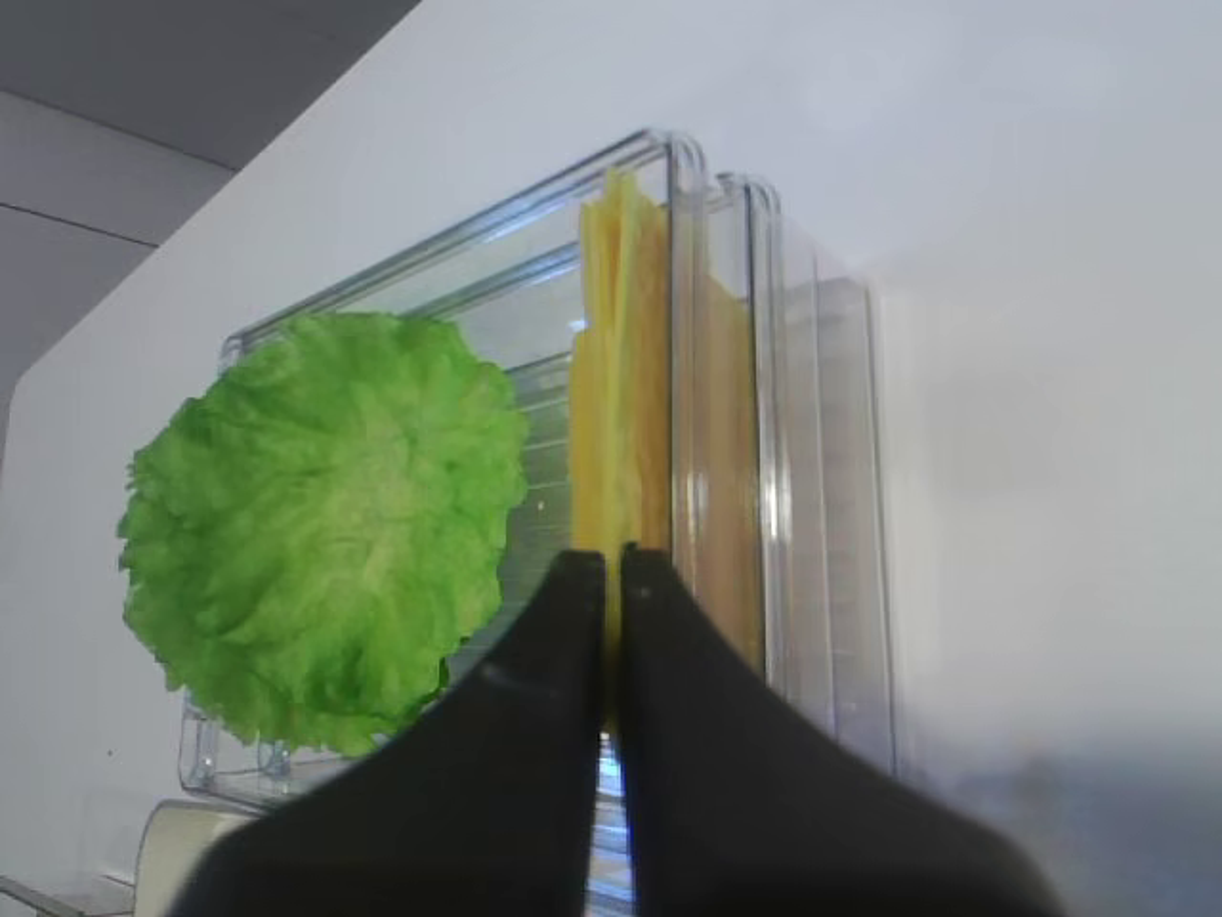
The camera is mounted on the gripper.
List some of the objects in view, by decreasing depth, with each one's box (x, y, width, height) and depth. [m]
- green lettuce leaf: [118, 315, 409, 438], 0.274 m
- clear plastic container: [179, 132, 713, 774], 0.170 m

